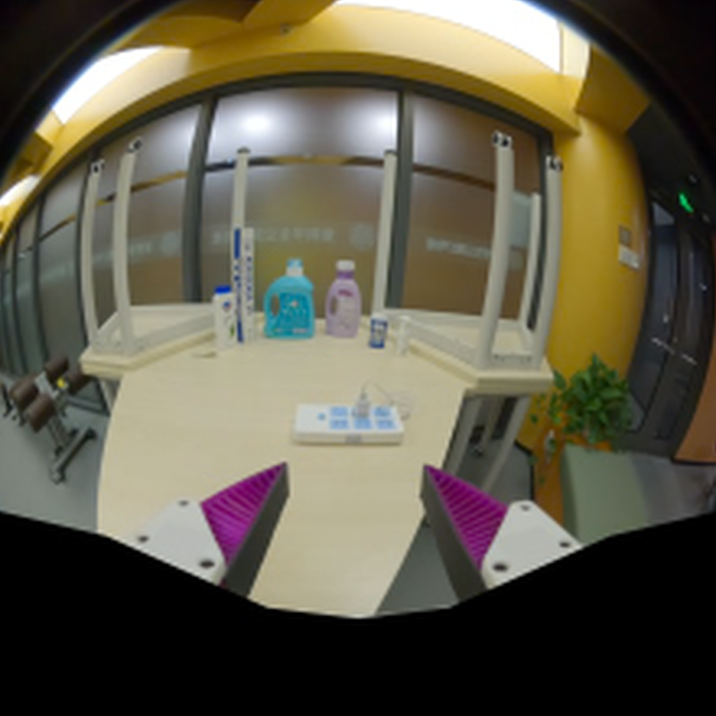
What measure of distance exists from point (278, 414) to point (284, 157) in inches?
44.76

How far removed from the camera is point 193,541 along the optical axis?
6.5 cm

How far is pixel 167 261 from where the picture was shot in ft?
3.802

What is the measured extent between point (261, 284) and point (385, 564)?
49.63 inches

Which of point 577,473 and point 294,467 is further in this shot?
point 577,473

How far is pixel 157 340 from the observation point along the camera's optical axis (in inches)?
31.40

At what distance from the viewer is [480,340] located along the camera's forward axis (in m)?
0.775

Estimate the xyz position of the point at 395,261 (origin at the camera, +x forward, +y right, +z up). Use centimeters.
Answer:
(121.4, 16.7, 42.8)

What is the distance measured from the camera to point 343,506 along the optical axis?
37.4cm

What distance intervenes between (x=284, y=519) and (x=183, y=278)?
4.128 feet

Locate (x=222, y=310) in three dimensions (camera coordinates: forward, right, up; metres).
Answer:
(0.837, -0.435, 0.153)

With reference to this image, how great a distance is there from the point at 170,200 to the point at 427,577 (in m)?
2.106

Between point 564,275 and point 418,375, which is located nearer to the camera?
point 418,375

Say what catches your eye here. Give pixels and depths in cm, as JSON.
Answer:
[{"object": "pink-white bottle", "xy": [343, 301], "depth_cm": 99.6}, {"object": "blue bottle", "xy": [291, 304], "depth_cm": 95.4}, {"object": "potted plant", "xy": [593, 401], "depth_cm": 89.4}, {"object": "long cream table", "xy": [222, 437], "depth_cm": 48.3}]

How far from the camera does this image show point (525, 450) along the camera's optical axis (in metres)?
1.571

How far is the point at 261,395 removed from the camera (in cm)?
63.7

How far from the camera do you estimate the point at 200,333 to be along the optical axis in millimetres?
920

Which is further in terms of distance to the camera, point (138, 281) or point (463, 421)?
point (138, 281)
